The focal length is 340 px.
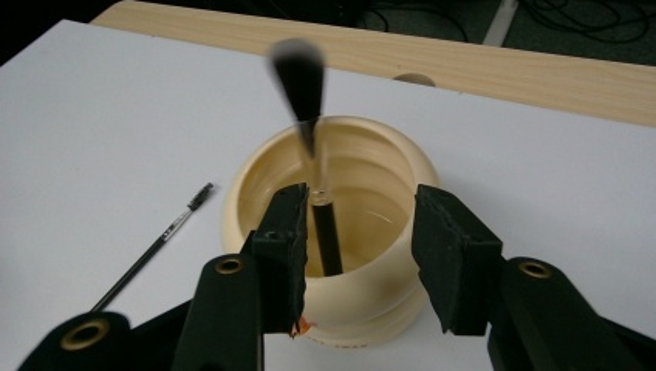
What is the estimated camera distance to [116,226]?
28.2cm

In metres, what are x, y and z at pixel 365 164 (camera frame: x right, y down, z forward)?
(0.021, -0.011, 0.182)

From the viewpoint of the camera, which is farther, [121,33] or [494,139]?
[121,33]

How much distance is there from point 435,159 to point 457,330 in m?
0.200

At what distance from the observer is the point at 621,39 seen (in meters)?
1.142

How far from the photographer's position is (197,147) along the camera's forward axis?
12.31 inches

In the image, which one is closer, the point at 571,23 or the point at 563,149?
the point at 563,149

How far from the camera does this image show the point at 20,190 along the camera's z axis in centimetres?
33.0

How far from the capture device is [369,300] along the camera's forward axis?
125mm

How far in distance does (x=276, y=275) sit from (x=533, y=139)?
0.821ft

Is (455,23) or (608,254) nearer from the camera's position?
(608,254)

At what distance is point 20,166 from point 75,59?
17.7 cm

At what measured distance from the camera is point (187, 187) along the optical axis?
0.946 ft

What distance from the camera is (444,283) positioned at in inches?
3.01

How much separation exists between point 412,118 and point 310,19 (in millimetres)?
1218

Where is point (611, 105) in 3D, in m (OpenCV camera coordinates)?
(0.239, -0.067, 0.281)

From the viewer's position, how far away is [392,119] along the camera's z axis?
0.944 feet
